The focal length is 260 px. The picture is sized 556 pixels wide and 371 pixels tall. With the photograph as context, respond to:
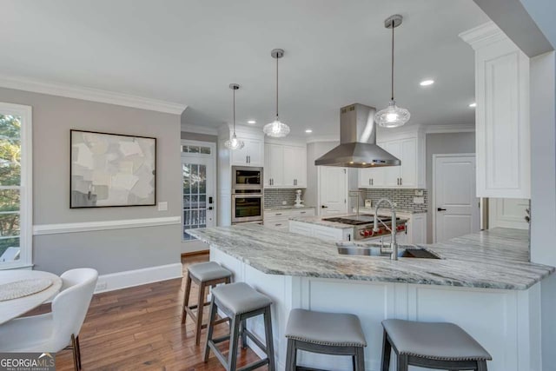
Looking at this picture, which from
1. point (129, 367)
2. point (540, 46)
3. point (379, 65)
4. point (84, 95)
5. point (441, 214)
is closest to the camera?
point (540, 46)

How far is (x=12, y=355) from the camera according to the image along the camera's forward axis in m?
1.50

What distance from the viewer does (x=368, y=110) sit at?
3293 mm

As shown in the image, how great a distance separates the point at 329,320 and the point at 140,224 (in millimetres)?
3057

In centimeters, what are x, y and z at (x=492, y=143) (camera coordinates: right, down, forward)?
(151, -29, 181)

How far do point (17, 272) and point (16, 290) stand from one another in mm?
438

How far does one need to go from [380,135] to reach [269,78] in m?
3.63

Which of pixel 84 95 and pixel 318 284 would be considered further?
pixel 84 95

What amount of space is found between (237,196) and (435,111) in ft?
12.1

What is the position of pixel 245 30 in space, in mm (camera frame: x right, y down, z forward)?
(-248, -1177, 1960)

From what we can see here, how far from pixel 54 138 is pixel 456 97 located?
508 centimetres

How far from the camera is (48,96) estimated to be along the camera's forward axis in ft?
9.84

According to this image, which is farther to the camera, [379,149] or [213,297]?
[379,149]

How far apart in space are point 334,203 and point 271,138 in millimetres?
2120

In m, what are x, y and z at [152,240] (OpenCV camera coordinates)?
(-1.79, 0.78, 3.68)

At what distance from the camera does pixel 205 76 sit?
2789 mm

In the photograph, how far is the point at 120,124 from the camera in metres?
3.43

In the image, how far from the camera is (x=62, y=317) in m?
1.57

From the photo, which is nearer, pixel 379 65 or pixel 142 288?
pixel 379 65

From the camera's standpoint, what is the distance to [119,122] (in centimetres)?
342

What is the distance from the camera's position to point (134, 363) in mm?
1998

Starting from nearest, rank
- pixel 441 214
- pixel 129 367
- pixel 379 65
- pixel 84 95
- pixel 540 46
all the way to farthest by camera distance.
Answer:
1. pixel 540 46
2. pixel 129 367
3. pixel 379 65
4. pixel 84 95
5. pixel 441 214

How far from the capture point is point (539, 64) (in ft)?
4.99
